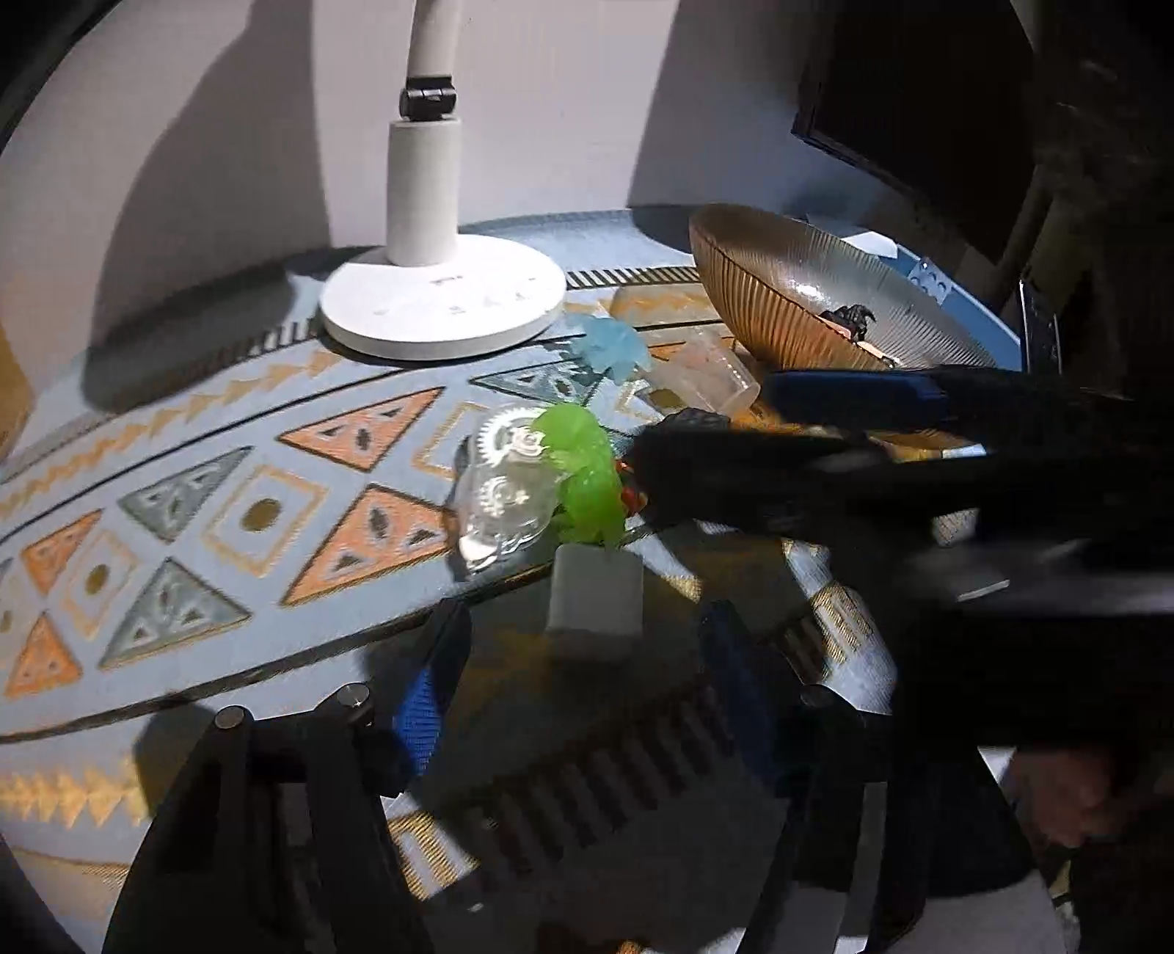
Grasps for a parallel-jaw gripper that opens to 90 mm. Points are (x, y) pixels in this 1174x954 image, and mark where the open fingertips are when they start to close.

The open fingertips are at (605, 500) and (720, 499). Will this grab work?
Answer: No

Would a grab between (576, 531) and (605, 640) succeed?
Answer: No

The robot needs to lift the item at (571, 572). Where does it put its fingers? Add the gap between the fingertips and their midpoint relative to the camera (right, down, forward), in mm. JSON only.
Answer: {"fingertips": [[514, 557], [651, 550]], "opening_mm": 47, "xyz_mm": [1, 22, 151]}

